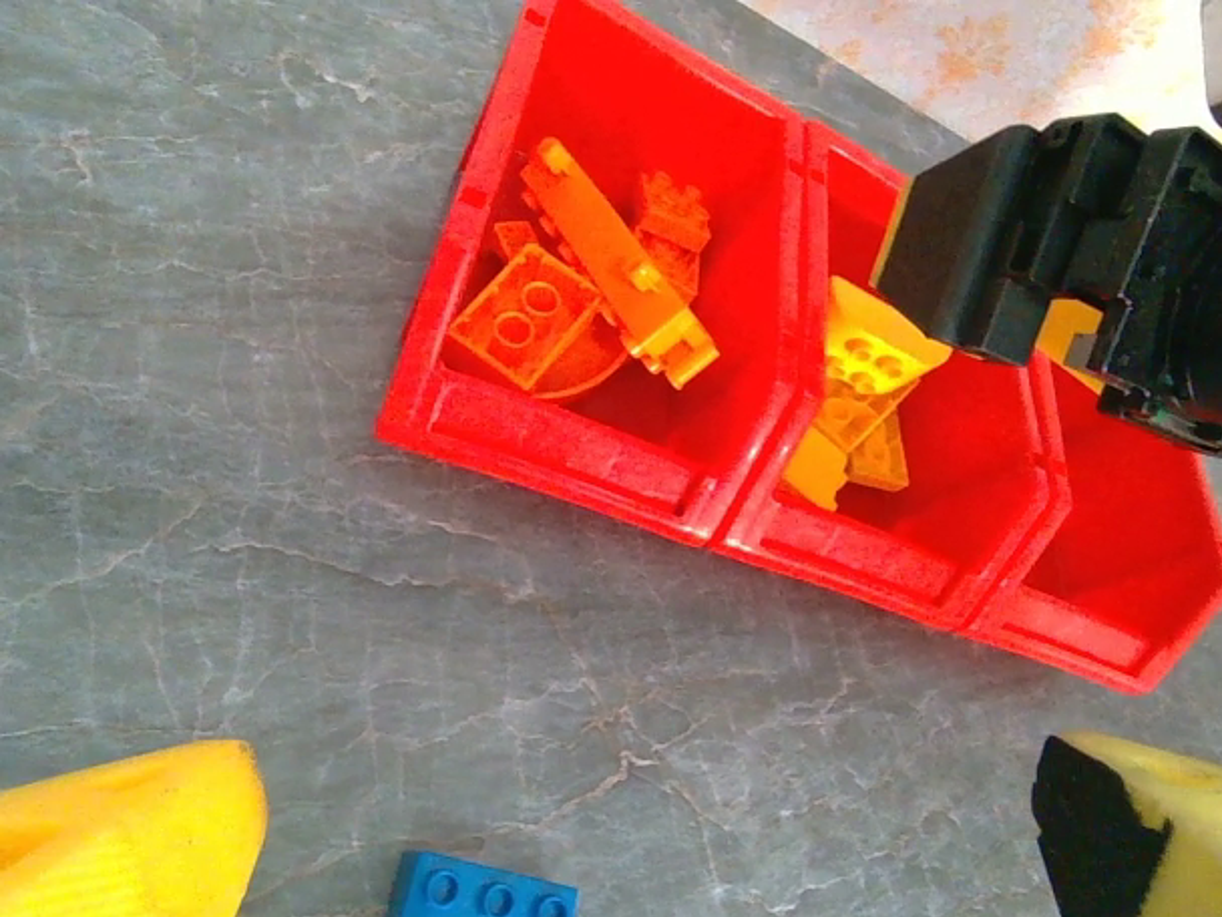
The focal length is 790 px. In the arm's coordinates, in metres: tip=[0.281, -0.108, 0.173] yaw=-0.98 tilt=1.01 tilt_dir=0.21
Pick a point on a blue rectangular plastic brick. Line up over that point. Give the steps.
Blue rectangular plastic brick: pixel (457, 913)
Going straight down, the gripper lands at: (359, 834)
Offset right in the image ≈ 0.023 m
Offset up in the image ≈ -0.019 m
Image right, in the arm's axes = (cos(yaw), sin(yaw)) = (cos(-0.98), sin(-0.98)) = (0.557, -0.830)
Image up, in the arm's axes = (-sin(yaw), cos(yaw)) = (0.830, 0.557)
Move = offset right · image right + offset up · image up = 0.023 · (0.557, -0.830) + (-0.019) · (0.830, 0.557) = (-0.003, -0.030) m
New position = tip + move = (0.281, -0.108) + (-0.003, -0.030) = (0.278, -0.138) m
Length of the move = √((-0.003)² + (-0.030)²) = 0.030 m
Already lined up (within 0.02 m)? 0.030 ≥ 0.02, so no
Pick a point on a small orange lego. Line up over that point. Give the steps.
Small orange lego: pixel (672, 212)
Going straight down, the gripper lands at: (359, 834)
Offset right in the image ≈ 0.086 m
Offset up in the image ≈ 0.242 m
Image right, in the arm's axes = (cos(yaw), sin(yaw)) = (cos(-0.98), sin(-0.98)) = (0.557, -0.830)
Image up, in the arm's axes = (-sin(yaw), cos(yaw)) = (0.830, 0.557)
Move = offset right · image right + offset up · image up = 0.086 · (0.557, -0.830) + 0.242 · (0.830, 0.557) = (0.249, 0.063) m
New position = tip + move = (0.281, -0.108) + (0.249, 0.063) = (0.530, -0.045) m
Length of the move = √(0.249² + 0.063²) = 0.257 m
Already lined up (within 0.02 m)? 0.257 ≥ 0.02, so no
